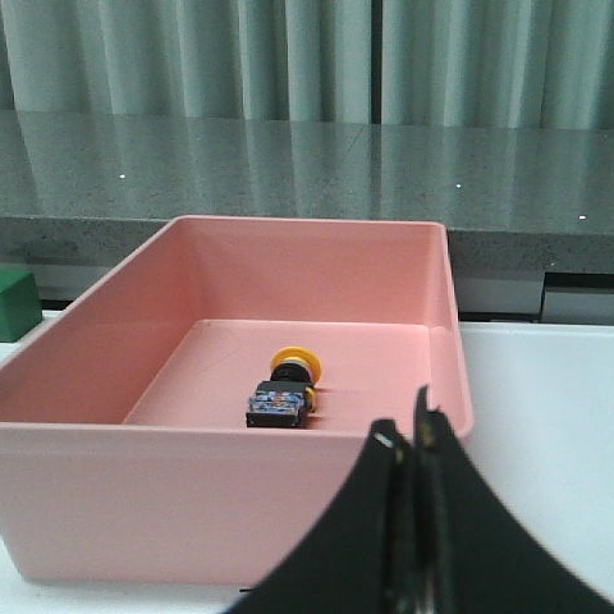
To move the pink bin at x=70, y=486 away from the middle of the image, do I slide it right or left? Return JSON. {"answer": "left"}
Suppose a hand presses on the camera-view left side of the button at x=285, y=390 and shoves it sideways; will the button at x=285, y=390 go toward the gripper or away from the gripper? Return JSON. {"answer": "toward the gripper"}
